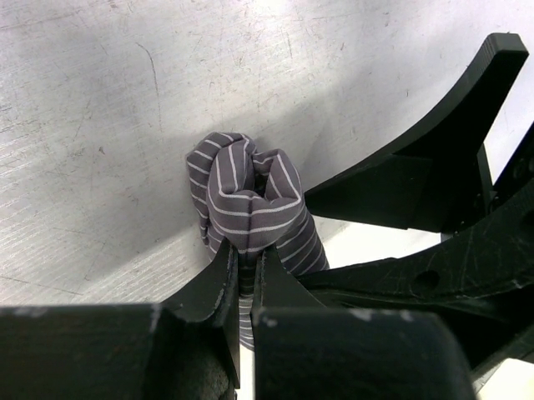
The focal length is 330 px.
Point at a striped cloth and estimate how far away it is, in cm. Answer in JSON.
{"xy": [247, 196], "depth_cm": 12.7}
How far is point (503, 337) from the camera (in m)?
0.095
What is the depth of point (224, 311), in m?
0.068
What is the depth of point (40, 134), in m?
0.116
